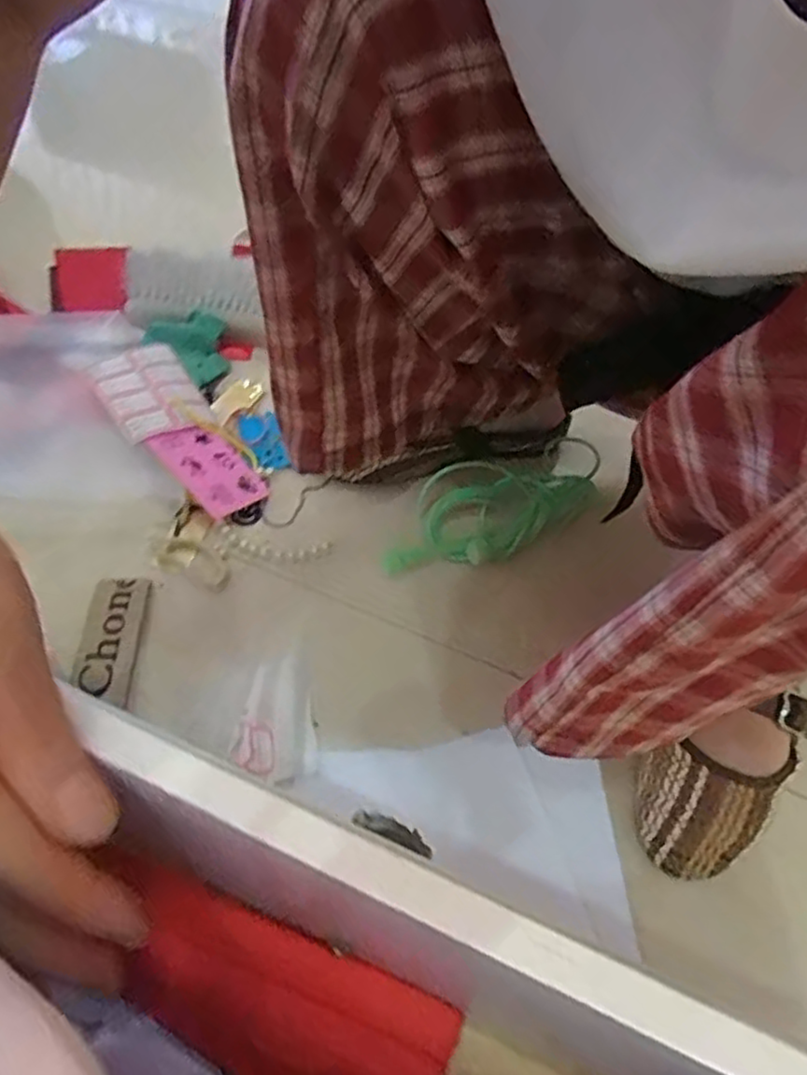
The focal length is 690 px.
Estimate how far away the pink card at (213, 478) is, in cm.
61.0
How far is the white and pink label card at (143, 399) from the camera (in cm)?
64.4
